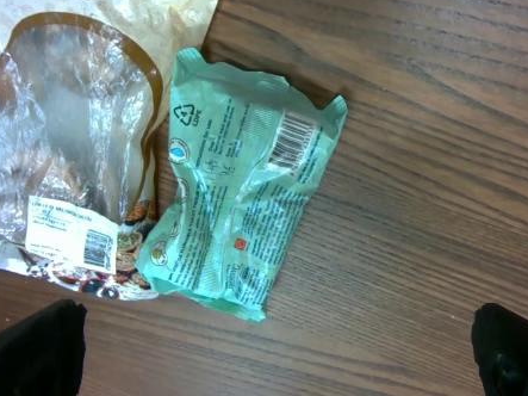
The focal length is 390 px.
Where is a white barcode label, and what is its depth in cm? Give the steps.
Location: (70, 233)
Edges: (28, 224), (116, 244)
Apparent size = √((116 − 28)² + (244 − 224)²) = 90 px
Physical size ≈ 4.9 cm
Distance from the camera = focal length × physical size / apparent size = 390 × 4.9 / 90 = 21.2 cm
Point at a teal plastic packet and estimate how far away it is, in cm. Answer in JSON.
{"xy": [253, 137], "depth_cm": 16.9}
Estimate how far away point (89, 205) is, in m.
0.200
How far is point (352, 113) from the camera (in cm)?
18.1
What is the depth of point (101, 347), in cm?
27.5
